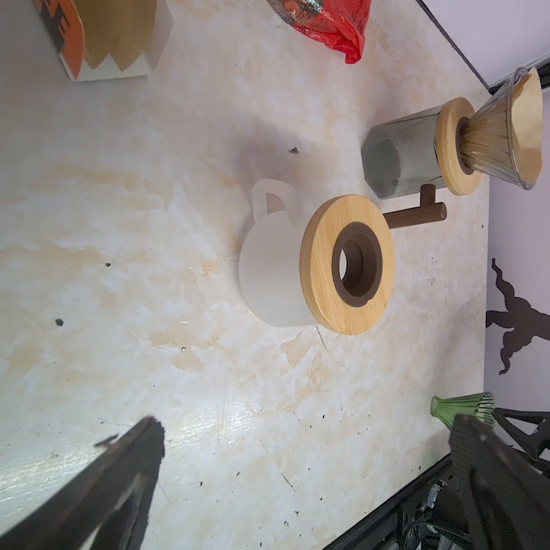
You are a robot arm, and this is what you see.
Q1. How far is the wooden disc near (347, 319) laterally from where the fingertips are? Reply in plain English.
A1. That's 34 millimetres to the right.

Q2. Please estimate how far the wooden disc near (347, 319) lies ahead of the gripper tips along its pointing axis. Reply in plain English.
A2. Approximately 125 millimetres.

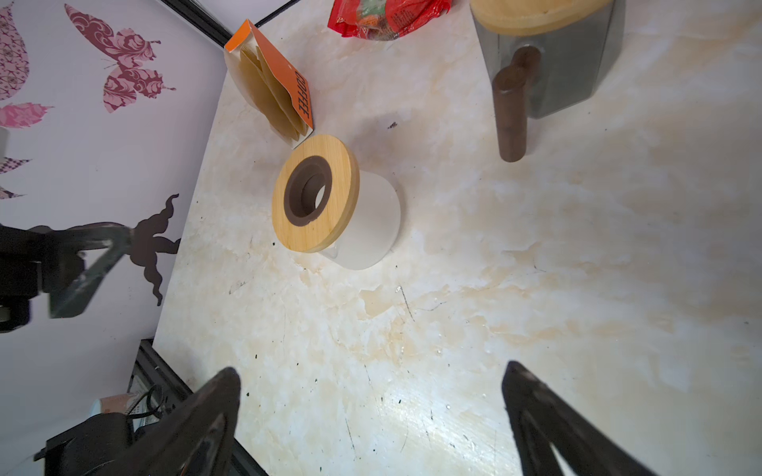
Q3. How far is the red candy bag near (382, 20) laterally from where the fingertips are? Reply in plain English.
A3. That's 20 millimetres to the right.

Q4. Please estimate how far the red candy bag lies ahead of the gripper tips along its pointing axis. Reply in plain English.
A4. Approximately 329 millimetres.

